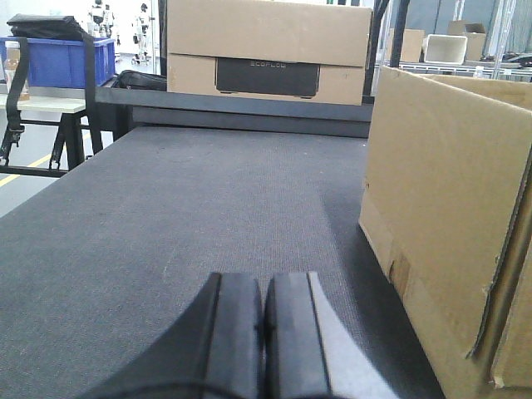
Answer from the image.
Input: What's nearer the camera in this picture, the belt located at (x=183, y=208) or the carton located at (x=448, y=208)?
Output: The carton is in front.
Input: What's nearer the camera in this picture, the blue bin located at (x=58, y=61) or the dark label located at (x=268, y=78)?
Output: The dark label is in front.
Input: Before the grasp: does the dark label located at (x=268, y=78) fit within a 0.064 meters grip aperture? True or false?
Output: false
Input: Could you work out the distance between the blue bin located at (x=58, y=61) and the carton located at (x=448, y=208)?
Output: Looks like 1400 millimeters.
